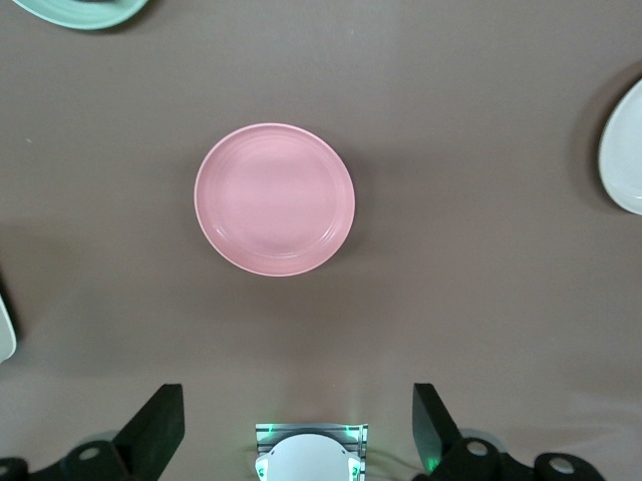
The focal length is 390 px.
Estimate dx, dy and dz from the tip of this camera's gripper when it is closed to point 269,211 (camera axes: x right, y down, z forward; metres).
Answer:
(-0.061, -0.105, 0.346)

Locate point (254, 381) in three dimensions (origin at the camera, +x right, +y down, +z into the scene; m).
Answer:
(-0.113, 0.220, 0.625)

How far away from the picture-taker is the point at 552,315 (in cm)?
58.6

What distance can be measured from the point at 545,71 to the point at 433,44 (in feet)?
0.449

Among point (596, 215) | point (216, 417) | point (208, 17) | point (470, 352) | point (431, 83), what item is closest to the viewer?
point (208, 17)

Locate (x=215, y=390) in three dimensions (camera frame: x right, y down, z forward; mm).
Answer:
(-178, 238, 631)

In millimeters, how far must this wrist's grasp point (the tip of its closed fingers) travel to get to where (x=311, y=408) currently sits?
531

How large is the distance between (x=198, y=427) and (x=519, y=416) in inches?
21.88

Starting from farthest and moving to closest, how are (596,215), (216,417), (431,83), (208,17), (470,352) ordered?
(216,417) > (470,352) > (596,215) > (431,83) > (208,17)

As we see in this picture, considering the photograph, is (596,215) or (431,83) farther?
(596,215)

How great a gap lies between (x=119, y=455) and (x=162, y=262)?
1.524ft

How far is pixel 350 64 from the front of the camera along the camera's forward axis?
0.443 meters

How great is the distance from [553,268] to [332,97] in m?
0.393

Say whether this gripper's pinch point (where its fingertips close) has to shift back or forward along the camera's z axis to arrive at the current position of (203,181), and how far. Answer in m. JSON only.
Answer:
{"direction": "forward", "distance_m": 0.312}

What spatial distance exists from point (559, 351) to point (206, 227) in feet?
1.875

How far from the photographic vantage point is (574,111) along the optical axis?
468 millimetres

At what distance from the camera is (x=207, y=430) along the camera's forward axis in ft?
2.191

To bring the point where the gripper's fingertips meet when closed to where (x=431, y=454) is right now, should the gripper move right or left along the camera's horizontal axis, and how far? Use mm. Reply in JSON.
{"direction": "right", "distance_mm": 44}

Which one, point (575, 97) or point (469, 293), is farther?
point (469, 293)

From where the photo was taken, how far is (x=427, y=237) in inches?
20.94

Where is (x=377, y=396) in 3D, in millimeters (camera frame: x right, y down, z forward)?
(89, 252, 644)

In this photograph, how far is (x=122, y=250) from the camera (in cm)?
52.9

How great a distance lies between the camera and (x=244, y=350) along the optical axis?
1.969 ft

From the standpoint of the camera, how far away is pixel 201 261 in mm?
539

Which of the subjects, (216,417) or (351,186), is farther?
(216,417)

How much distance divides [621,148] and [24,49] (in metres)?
0.708

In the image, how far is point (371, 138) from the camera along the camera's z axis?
478mm
